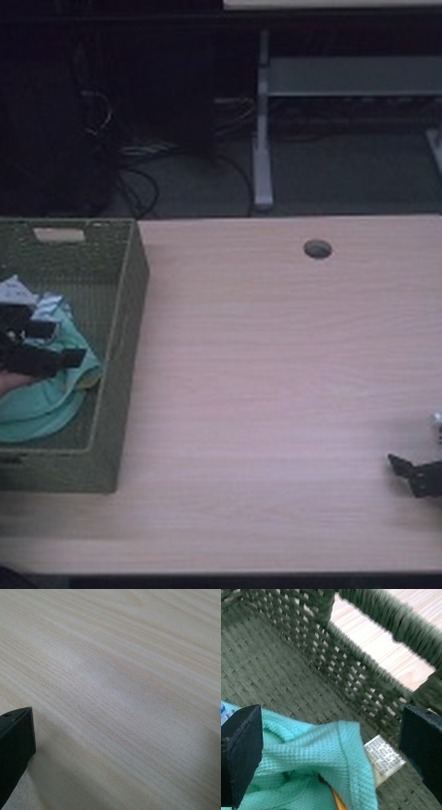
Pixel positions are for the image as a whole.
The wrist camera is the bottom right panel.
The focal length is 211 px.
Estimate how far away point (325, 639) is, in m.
0.181
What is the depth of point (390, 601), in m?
0.110
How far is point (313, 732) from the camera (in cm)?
16.5
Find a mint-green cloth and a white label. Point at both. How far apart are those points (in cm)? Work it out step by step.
Mint-green cloth: pixel (302, 773), depth ~ 16.8 cm
White label: pixel (384, 759), depth ~ 18.7 cm
Gap across the image ~ 7.3 cm
Depth gap = 18.7 - 16.8 = 1.9 cm
Total distance = sqrt(gap across the image**2 + depth gap**2) = sqrt(7.3**2 + 1.9**2) = 7.5 cm
